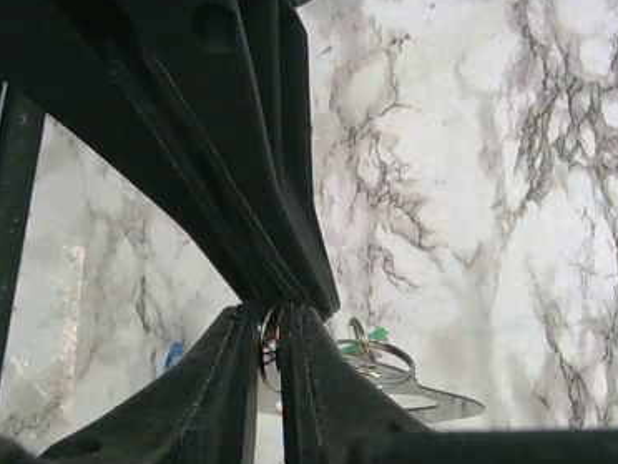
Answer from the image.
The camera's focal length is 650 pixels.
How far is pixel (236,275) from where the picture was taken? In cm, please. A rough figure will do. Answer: 15 cm.
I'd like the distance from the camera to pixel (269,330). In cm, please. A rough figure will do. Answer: 15 cm.
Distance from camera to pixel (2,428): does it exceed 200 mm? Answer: Yes.
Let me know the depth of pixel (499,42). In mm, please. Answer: 435 mm.
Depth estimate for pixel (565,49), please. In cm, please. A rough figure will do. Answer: 44 cm.
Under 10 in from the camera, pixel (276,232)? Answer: Yes.
